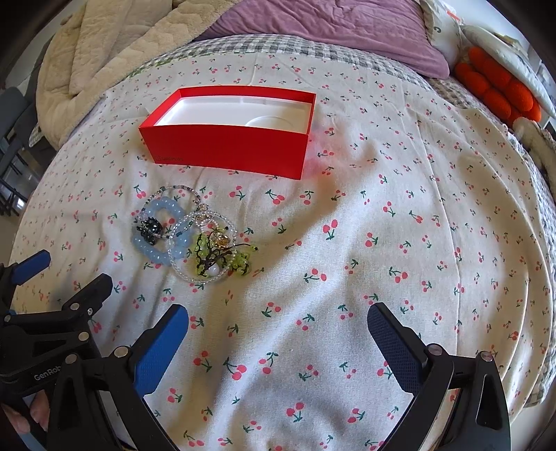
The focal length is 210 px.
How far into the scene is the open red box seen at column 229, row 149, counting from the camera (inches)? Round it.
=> It's about 7 inches away.
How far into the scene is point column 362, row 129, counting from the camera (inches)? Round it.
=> It's about 9 inches away.
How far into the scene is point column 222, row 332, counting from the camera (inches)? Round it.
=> It's about 6 inches away.
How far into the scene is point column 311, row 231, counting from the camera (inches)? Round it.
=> It's about 7 inches away.
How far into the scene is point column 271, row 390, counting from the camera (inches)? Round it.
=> It's about 5 inches away.
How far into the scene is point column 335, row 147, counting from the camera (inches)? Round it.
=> It's about 9 inches away.
